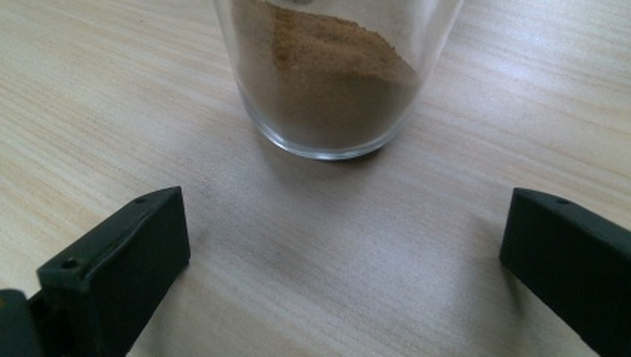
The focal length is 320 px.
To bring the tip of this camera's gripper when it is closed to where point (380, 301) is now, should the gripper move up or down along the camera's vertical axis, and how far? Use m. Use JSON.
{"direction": "down", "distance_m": 0.038}

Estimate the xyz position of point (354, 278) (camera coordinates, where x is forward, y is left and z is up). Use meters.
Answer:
(0.126, -0.016, -0.039)

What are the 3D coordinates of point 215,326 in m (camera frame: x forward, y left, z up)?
(0.118, 0.037, -0.054)

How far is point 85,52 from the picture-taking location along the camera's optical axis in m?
0.186

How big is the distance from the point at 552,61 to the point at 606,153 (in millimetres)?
62

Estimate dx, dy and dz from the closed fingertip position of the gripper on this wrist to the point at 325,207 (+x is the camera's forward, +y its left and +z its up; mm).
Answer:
(28, 4, -4)

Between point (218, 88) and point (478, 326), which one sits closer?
point (478, 326)

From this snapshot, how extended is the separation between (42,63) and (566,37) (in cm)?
30.6

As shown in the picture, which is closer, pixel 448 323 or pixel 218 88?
pixel 448 323

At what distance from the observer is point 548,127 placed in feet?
0.525

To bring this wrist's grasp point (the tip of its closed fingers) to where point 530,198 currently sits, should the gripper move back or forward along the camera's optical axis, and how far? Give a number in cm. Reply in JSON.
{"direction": "back", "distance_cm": 2.8}

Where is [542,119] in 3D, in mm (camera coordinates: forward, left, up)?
(162, -116, 30)

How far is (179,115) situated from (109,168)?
0.041 metres

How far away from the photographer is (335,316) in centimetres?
12.0

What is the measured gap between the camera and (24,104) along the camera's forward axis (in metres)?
0.169

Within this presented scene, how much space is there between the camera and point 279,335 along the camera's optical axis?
117 millimetres

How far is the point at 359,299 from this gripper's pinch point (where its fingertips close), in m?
0.040

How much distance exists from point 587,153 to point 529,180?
0.116 feet

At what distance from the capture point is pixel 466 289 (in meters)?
0.125

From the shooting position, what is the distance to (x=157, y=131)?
0.160 m

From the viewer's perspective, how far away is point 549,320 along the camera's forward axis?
4.69 inches

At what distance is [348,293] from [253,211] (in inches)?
2.05

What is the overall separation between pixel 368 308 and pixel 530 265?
57 mm

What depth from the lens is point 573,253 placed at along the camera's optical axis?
7.3cm

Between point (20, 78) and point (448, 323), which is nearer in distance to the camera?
point (448, 323)
